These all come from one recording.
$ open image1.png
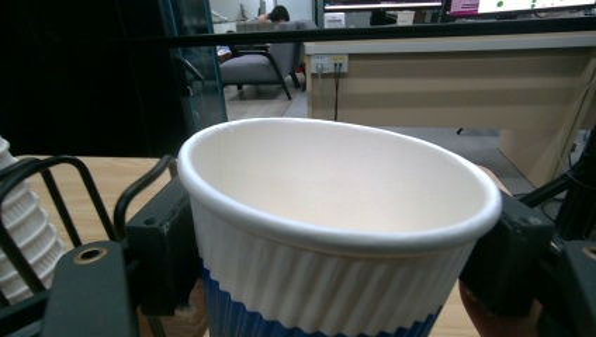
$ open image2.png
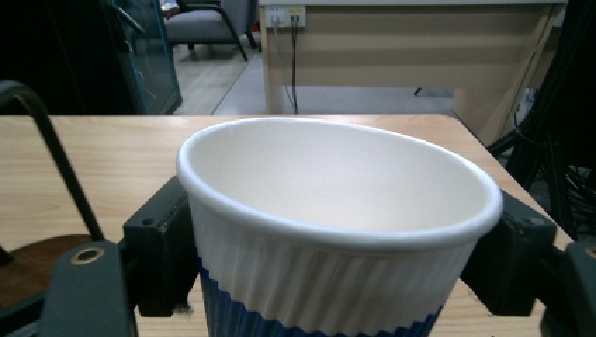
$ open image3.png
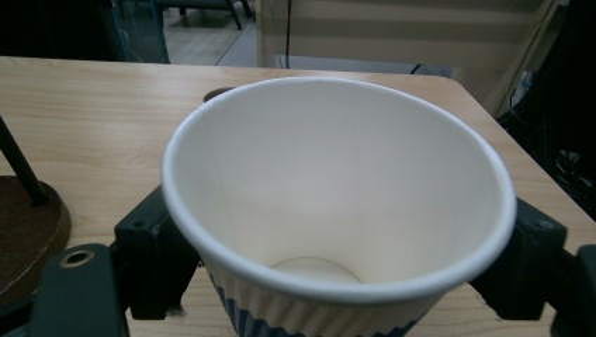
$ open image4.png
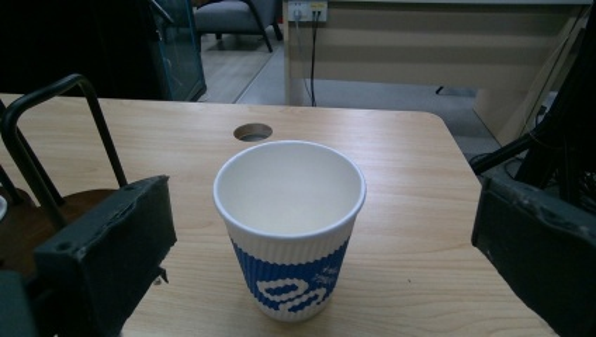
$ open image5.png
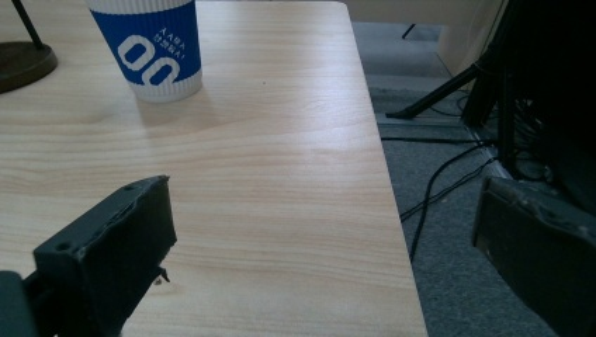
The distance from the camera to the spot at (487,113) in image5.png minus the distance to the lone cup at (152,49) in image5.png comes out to 1.07 m.
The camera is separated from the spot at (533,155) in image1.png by 1.56 m.
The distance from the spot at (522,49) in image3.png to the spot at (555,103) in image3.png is 0.40 m.
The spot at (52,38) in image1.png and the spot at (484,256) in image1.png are 1.59 m apart.
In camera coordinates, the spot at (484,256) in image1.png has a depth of 0.08 m.
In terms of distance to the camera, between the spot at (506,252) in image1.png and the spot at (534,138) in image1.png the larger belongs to the spot at (534,138) in image1.png.
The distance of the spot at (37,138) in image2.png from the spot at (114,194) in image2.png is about 0.19 m.
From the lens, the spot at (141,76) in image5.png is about 0.23 m away.
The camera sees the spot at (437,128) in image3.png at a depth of 0.08 m.
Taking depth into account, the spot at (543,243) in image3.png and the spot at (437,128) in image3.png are 0.03 m apart.
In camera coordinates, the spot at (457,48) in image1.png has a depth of 1.28 m.
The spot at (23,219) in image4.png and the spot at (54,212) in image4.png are 0.11 m apart.
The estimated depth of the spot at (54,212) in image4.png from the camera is 0.18 m.
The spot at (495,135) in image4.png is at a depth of 1.67 m.
